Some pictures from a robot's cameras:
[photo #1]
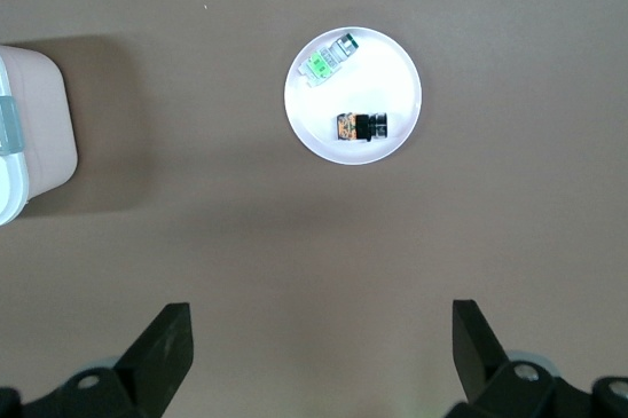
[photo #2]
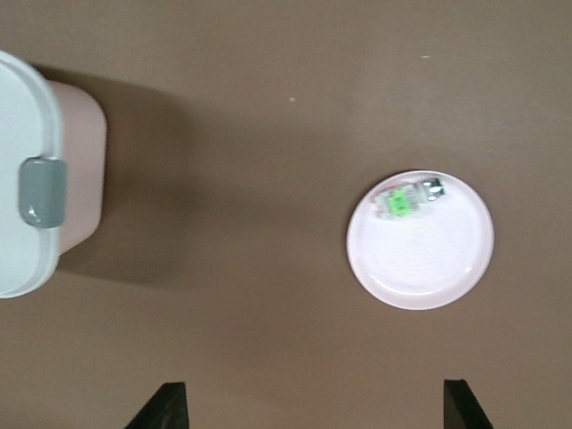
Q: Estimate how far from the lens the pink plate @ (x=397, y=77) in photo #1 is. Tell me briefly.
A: The pink plate @ (x=397, y=77) in photo #1 appears at a camera distance of 0.604 m.
